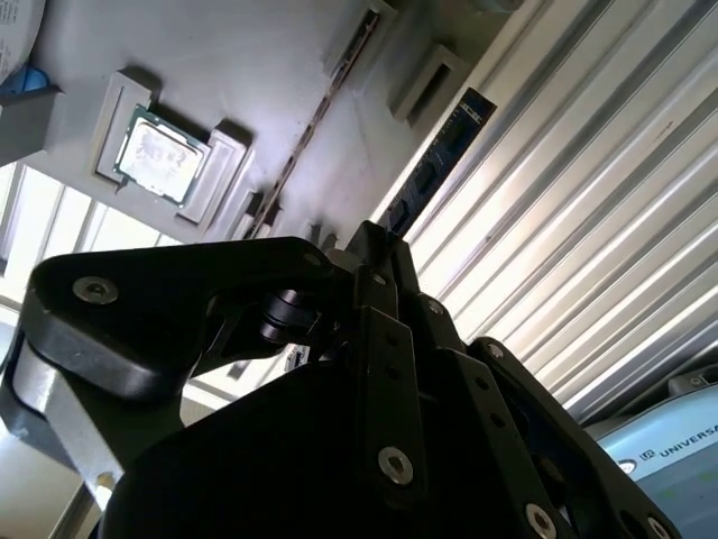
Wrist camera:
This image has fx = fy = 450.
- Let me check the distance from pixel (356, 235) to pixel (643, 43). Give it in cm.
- 17 cm
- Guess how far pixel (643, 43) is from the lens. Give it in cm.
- 20 cm
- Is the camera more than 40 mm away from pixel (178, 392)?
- yes
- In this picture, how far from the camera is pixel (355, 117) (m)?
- 0.21 m
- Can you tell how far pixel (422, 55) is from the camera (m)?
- 0.20 m
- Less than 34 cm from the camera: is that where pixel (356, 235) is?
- yes
